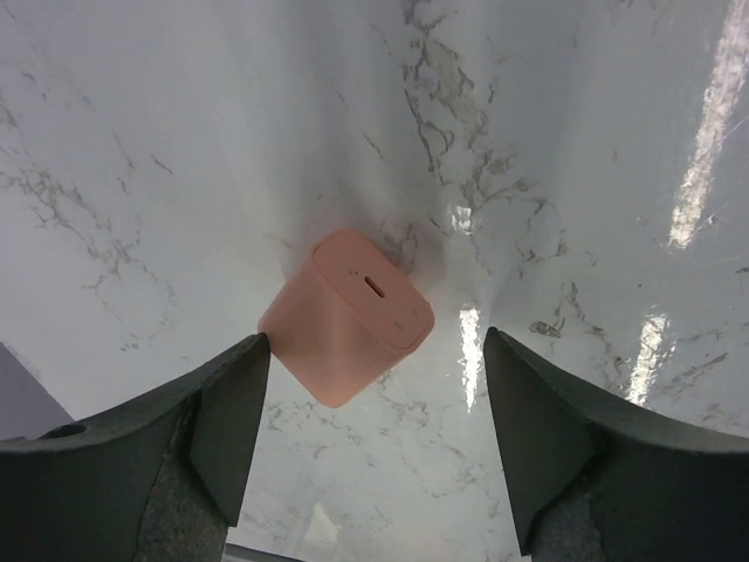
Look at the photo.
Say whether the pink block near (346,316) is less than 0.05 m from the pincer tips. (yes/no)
yes
